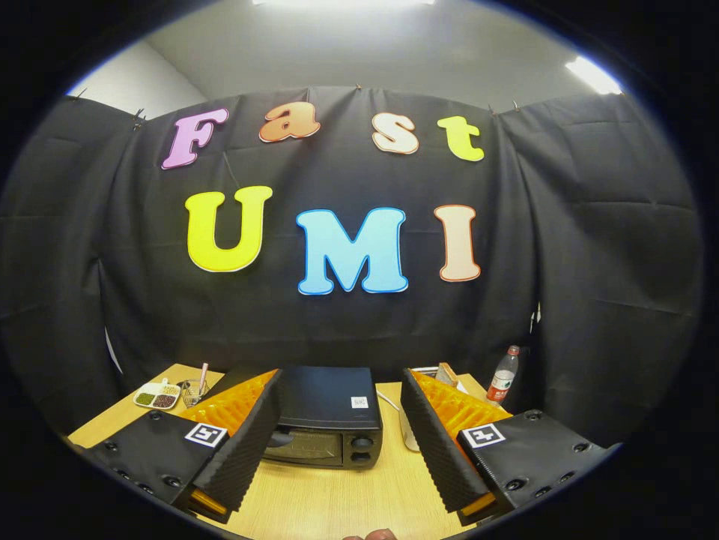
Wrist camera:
[request] What's the camera depth reading for the small box at pixel (447,373)? Report lengths in m.
[reply] 0.455 meters
[request] quick check: the black toaster oven at pixel (327,416) or the point at (244,264) closer to cam?
[reply] the black toaster oven at pixel (327,416)
[request] The point at (282,168) is how far from the camera? Report lengths in m.
[reply] 0.724 meters
